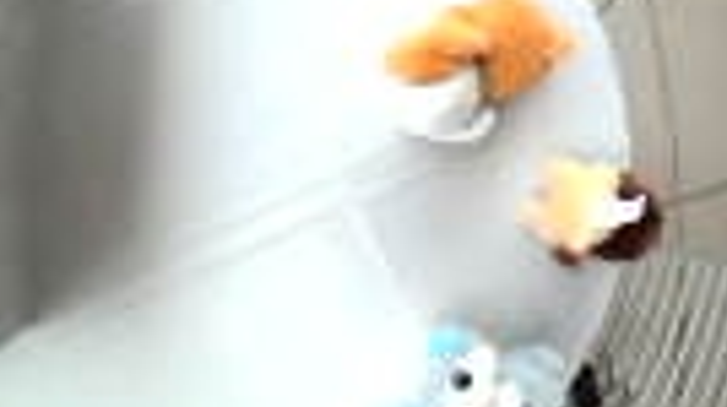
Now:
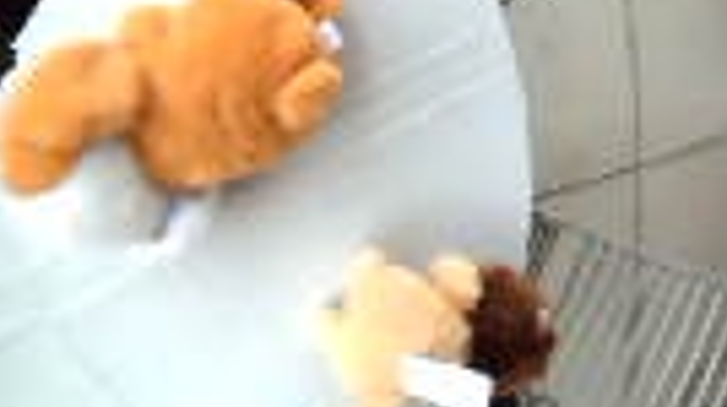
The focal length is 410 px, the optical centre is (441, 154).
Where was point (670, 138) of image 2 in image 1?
[706, 177]
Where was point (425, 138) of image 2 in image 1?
[575, 107]
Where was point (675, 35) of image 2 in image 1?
[704, 80]
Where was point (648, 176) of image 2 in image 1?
[688, 214]
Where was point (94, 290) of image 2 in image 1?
[408, 174]
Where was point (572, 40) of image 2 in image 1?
hidden
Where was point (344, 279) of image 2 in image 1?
[543, 180]
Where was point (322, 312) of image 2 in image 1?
[530, 201]
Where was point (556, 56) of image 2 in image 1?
hidden
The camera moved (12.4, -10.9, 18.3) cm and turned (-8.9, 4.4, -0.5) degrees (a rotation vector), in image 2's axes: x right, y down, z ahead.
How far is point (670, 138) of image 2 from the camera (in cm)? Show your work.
Same point in image 1: (706, 177)
Lens distortion: too large to triangulate
Depth ≈ 177.6 cm
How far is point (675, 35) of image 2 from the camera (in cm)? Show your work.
Same point in image 1: (704, 80)
Lens distortion: too large to triangulate
Depth ≈ 175.6 cm
